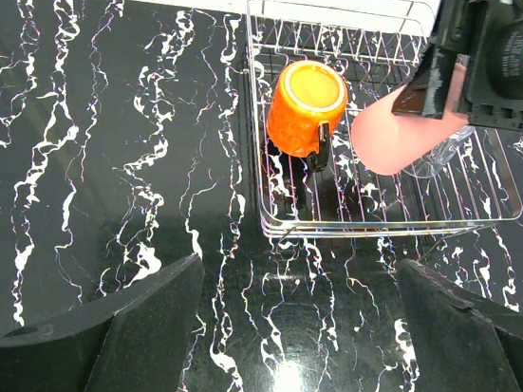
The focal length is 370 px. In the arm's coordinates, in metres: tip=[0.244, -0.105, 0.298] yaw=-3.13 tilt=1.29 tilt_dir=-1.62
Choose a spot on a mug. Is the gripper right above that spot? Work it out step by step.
Mug: at (310, 95)
Spot straight below the gripper: (242, 342)
Offset right in the image ≈ 0.047 m
Offset up in the image ≈ 0.257 m
Image right, in the arm's axes = (cos(yaw), sin(yaw)) = (cos(-3.13), sin(-3.13)) = (-1.000, -0.012)
Image up, in the arm's axes = (-sin(yaw), cos(yaw)) = (0.012, -1.000)
Move = offset right × image right + offset up × image up = 0.047 × (-1.000, -0.012) + 0.257 × (0.012, -1.000) = (-0.044, -0.258) m
Target = tip + move = (0.244, -0.105) + (-0.044, -0.258) = (0.200, -0.363) m
Distance to move = √((-0.044)² + (-0.258)²) = 0.262 m
Lined up (within 0.02 m)? 0.262 ≥ 0.02, so no
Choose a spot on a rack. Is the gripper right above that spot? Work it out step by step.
Rack: at (343, 201)
Spot straight below the gripper: (242, 342)
Offset right in the image ≈ 0.121 m
Offset up in the image ≈ 0.189 m
Image right, in the arm's axes = (cos(yaw), sin(yaw)) = (cos(-3.13), sin(-3.13)) = (-1.000, -0.012)
Image up, in the arm's axes = (-sin(yaw), cos(yaw)) = (0.012, -1.000)
Move = offset right × image right + offset up × image up = 0.121 × (-1.000, -0.012) + 0.189 × (0.012, -1.000) = (-0.119, -0.190) m
Target = tip + move = (0.244, -0.105) + (-0.119, -0.190) = (0.125, -0.295) m
Distance to move = √((-0.119)² + (-0.190)²) = 0.224 m
Lined up (within 0.02 m)? 0.224 ≥ 0.02, so no
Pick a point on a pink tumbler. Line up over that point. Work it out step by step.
Pink tumbler: at (389, 141)
Spot straight below the gripper: (242, 342)
Offset right in the image ≈ 0.129 m
Offset up in the image ≈ 0.198 m
Image right, in the arm's axes = (cos(yaw), sin(yaw)) = (cos(-3.13), sin(-3.13)) = (-1.000, -0.012)
Image up, in the arm's axes = (-sin(yaw), cos(yaw)) = (0.012, -1.000)
Move = offset right × image right + offset up × image up = 0.129 × (-1.000, -0.012) + 0.198 × (0.012, -1.000) = (-0.127, -0.200) m
Target = tip + move = (0.244, -0.105) + (-0.127, -0.200) = (0.117, -0.305) m
Distance to move = √((-0.127)² + (-0.200)²) = 0.237 m
Lined up to begin with (within 0.02 m)? 0.237 ≥ 0.02, so no
